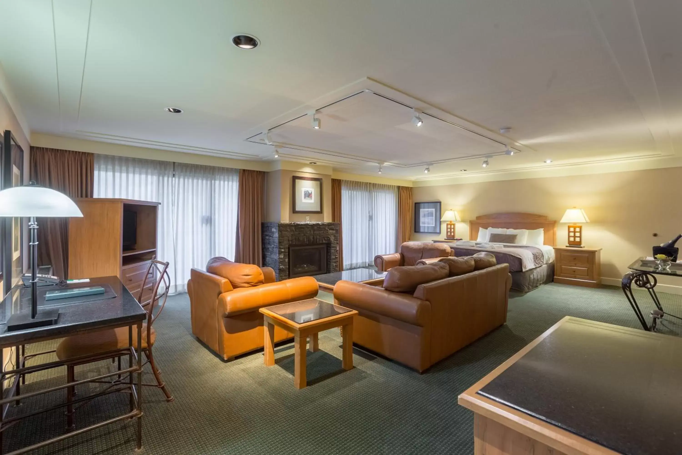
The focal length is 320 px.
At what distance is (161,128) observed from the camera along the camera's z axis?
4066 millimetres

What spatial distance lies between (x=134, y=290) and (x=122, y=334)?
8.04 ft

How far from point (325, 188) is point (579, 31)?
213 inches

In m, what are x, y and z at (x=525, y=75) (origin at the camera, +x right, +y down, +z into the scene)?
(1.43, -1.18, 2.50)

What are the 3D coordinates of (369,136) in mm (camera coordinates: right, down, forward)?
(395, -1250, 4426)

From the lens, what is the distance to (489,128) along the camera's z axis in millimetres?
4012

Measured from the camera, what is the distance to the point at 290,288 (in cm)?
307

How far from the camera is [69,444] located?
1887mm

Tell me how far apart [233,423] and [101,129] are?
401 cm

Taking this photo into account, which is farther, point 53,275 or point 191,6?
point 53,275

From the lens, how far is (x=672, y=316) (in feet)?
13.7

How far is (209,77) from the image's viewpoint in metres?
2.59

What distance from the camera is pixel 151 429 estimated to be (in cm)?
202

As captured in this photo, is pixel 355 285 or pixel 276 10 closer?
pixel 276 10

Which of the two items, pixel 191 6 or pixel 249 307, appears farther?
pixel 249 307

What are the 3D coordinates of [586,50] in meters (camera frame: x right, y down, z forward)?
(1.63, -1.17, 2.14)

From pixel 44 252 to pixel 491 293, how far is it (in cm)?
555

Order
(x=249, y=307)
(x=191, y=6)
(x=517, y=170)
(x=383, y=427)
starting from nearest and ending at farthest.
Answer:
(x=191, y=6)
(x=383, y=427)
(x=249, y=307)
(x=517, y=170)

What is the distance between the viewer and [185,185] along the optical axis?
5586 mm

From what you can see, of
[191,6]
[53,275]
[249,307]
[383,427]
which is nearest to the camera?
[191,6]

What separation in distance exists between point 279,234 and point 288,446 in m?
4.52

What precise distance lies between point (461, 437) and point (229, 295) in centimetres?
198

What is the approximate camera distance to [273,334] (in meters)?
2.84
